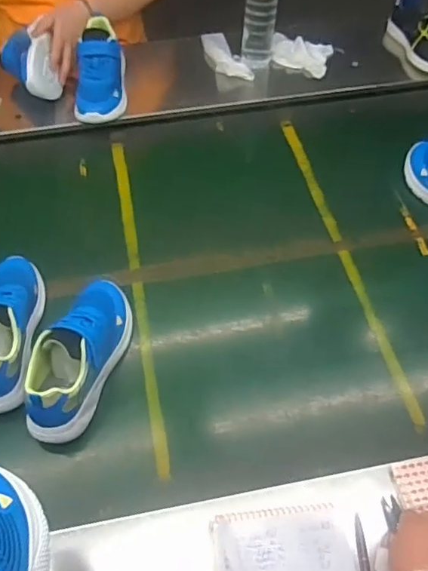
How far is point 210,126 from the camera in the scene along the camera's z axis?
1084 mm

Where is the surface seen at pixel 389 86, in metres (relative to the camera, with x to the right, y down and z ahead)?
(0.373, -0.422, 1.177)

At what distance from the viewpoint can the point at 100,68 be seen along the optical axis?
3.363 ft

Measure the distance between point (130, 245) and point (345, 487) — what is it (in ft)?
1.634

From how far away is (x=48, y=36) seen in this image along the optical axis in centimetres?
105.3

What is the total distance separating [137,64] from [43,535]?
115.2cm

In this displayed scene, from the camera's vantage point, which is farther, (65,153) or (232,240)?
(232,240)

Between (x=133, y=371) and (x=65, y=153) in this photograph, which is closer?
(x=133, y=371)

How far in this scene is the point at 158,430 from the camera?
26.89 inches

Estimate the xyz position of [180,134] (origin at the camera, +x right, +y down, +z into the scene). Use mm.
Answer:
(-69, -298, 1076)

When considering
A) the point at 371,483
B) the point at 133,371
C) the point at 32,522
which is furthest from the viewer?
the point at 133,371

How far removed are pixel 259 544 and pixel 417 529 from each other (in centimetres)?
16.7

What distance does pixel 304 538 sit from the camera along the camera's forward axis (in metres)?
0.573

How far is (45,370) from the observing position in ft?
2.281

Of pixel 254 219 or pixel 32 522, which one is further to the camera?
pixel 254 219

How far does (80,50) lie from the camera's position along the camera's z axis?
40.60 inches

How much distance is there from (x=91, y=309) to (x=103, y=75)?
1.726 ft

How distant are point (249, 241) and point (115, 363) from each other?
1.630ft

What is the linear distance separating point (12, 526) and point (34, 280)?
48.6 cm

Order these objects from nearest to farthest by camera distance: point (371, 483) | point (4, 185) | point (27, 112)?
point (371, 483)
point (4, 185)
point (27, 112)

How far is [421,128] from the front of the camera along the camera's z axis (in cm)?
109.2

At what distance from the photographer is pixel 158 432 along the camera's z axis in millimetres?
679

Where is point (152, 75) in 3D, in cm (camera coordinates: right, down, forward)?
(-14.9, -50.1, 130.3)
